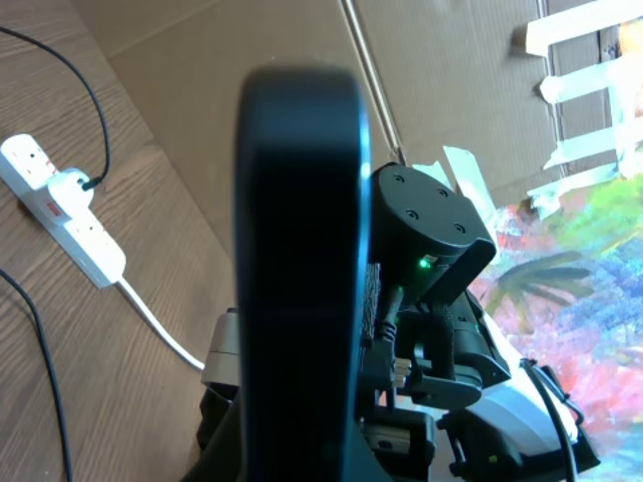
Q1. quick q: the socket at pixel column 95, row 247 farther from cam than point column 575, row 217? Answer yes or no.
A1. no

Q2. Range to point column 636, row 276? Measure in mm. Roughly is fine.
A2. 1062 mm

Q3. If you stretched a string from the socket at pixel column 95, row 247 straight to point column 142, row 28, how long would it be? Measure in mm. Roughly is fine.
A3. 447 mm

Q4. Which is the far one, point column 27, row 252 or point column 142, row 28?
A4. point column 142, row 28

Q5. Report the point-to-point distance between point column 608, row 217 and point column 636, row 276. Measure in mm. Roughly is fine.
A5. 192 mm

Q6. please estimate depth for point column 509, row 269
Measure in mm. Roughly is fine.
A6. 1051 mm

Q7. Distance of point column 509, row 269 relative to point column 557, row 279? Measure in mm. Roughly is fine.
A7. 123 mm

Q8. Tell me the distance from the camera to point column 557, row 279. Measure in mm. Roughly is fine.
A8. 1066 mm

